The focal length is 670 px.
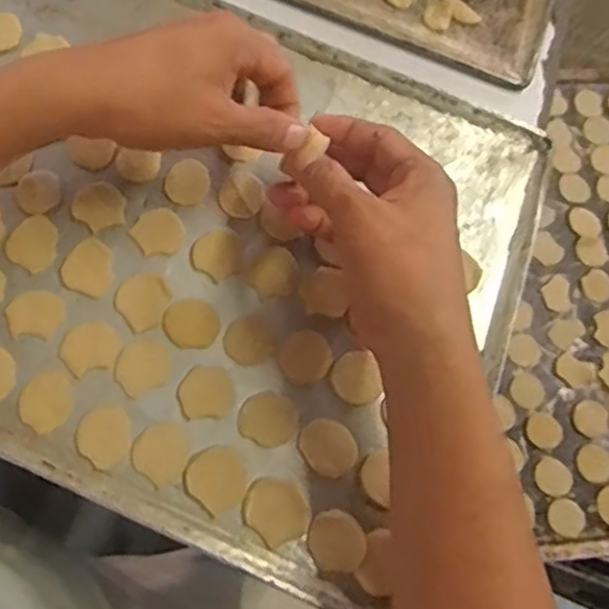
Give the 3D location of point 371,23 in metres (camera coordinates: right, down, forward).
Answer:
(0.050, -0.209, 0.493)

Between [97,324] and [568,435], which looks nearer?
[97,324]

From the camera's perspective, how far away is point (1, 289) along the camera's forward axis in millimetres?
382

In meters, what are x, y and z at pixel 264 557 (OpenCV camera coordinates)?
(-0.024, 0.133, 0.382)

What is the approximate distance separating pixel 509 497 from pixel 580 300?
16.23 inches

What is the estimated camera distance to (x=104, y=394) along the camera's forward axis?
384 millimetres

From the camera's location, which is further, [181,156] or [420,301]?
[181,156]

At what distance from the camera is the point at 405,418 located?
0.344 metres

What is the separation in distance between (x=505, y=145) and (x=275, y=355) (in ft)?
0.727

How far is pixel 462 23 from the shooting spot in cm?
51.1

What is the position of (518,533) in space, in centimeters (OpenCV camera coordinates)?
(8.7, 9.4, 32.1)

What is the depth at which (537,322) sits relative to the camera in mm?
677

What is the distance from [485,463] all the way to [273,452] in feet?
0.409

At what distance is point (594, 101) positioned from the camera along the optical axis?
75.0cm

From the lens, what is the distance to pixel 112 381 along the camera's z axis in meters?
0.387

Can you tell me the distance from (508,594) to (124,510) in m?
0.186

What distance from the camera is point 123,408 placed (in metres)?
0.385

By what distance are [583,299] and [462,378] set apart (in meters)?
0.409

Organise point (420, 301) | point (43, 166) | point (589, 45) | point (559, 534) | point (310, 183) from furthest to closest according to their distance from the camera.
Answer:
point (589, 45)
point (559, 534)
point (43, 166)
point (310, 183)
point (420, 301)

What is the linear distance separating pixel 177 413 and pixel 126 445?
0.110ft

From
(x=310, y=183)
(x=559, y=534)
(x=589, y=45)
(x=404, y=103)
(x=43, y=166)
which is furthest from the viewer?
(x=589, y=45)

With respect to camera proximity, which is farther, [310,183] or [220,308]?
[220,308]

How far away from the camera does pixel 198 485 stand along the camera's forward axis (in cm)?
38.4
